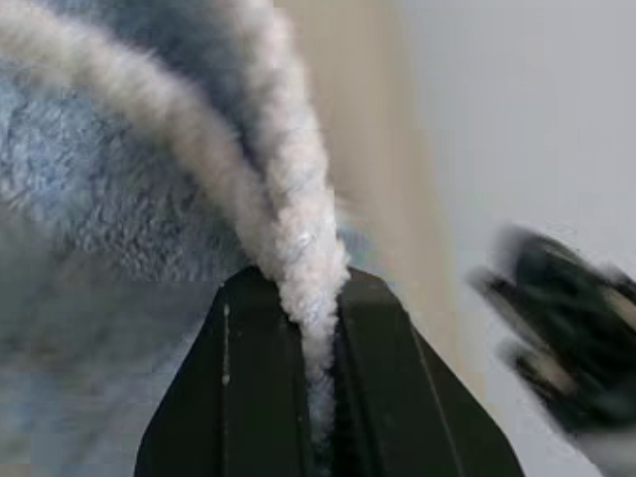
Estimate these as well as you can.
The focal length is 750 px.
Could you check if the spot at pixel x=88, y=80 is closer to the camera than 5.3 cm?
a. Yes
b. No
b. No
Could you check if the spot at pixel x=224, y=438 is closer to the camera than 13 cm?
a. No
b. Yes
b. Yes
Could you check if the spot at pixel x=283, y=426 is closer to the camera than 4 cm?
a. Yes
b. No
b. No
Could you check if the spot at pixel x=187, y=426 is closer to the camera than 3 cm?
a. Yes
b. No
b. No
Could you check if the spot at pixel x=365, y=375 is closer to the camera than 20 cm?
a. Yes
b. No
a. Yes
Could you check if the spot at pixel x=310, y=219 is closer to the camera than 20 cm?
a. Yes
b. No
a. Yes
